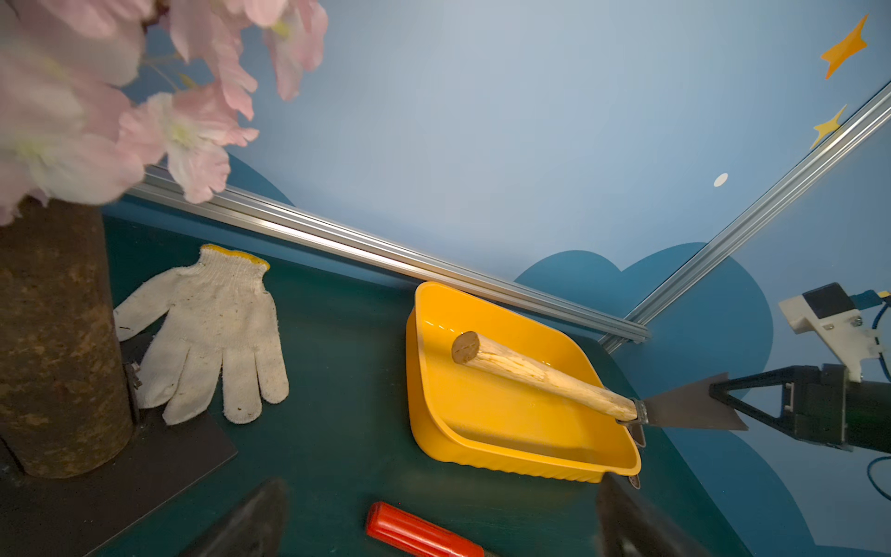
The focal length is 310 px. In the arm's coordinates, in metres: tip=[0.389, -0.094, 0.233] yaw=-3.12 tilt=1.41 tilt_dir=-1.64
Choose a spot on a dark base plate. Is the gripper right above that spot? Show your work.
Dark base plate: pixel (72, 511)
Spot straight below the gripper: below the image
Gap right in the image ≈ -0.146 m
Gap up in the image ≈ 0.036 m
Image right, in the arm's axes = (cos(yaw), sin(yaw)) = (cos(-3.12), sin(-3.12)) = (-1.000, -0.022)
Image up, in the arm's axes = (-sin(yaw), cos(yaw)) = (0.022, -1.000)
Move = gap right × image right + gap up × image up = -0.146 × (-1.000, -0.022) + 0.036 × (0.022, -1.000) = (0.147, -0.033) m
New position = tip + move = (0.389, -0.094) + (0.147, -0.033) = (0.536, -0.127) m
Distance to move = √(0.147² + (-0.033)²) = 0.151 m
Lined up (within 0.02 m)? 0.151 ≥ 0.02, so no
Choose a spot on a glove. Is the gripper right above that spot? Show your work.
Glove: pixel (215, 300)
Spot straight below the gripper: below the image
Gap right in the image ≈ -0.160 m
Gap up in the image ≈ 0.223 m
Image right, in the arm's axes = (cos(yaw), sin(yaw)) = (cos(-3.12), sin(-3.12)) = (-1.000, -0.022)
Image up, in the arm's axes = (-sin(yaw), cos(yaw)) = (0.022, -1.000)
Move = gap right × image right + gap up × image up = -0.160 × (-1.000, -0.022) + 0.223 × (0.022, -1.000) = (0.165, -0.219) m
New position = tip + move = (0.389, -0.094) + (0.165, -0.219) = (0.554, -0.313) m
Distance to move = √(0.165² + (-0.219)²) = 0.274 m
Lined up (within 0.02 m)? 0.274 ≥ 0.02, so no
